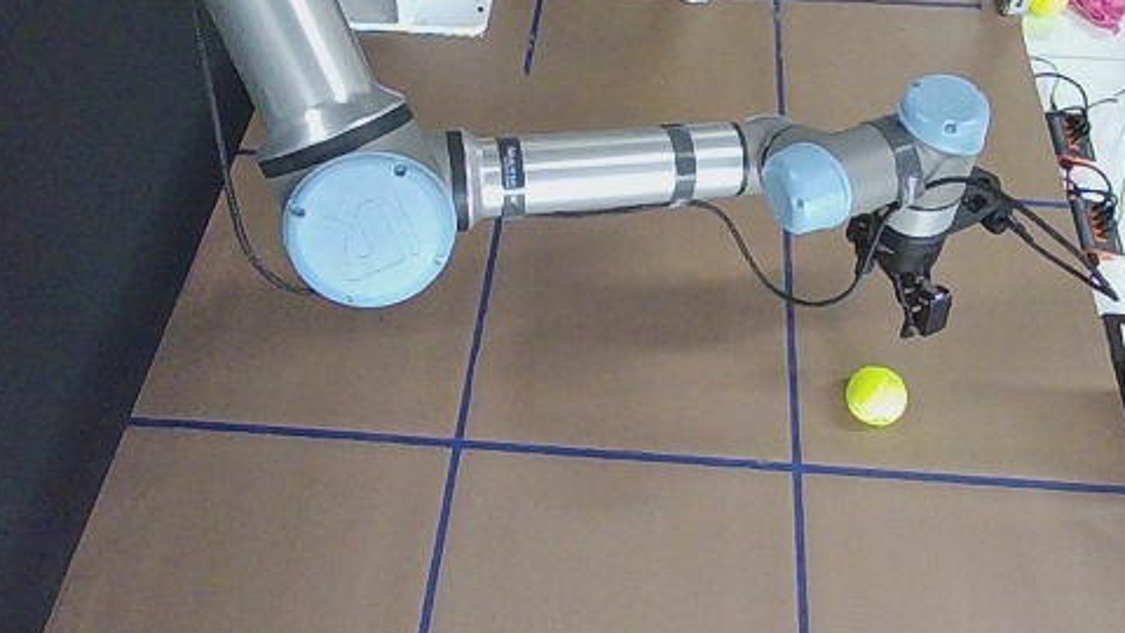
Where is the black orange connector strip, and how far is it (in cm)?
(1095, 216), 128.7 cm
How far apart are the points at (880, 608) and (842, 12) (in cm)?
92.0
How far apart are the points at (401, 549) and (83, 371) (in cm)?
49.0
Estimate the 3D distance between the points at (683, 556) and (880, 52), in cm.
84.6
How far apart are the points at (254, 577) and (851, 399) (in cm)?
70.0
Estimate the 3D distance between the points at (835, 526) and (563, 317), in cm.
40.9
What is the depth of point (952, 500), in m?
0.985
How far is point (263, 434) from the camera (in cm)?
103.1
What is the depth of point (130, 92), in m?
1.128
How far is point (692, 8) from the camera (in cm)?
144.5
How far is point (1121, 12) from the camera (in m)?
1.580
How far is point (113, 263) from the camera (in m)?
1.134
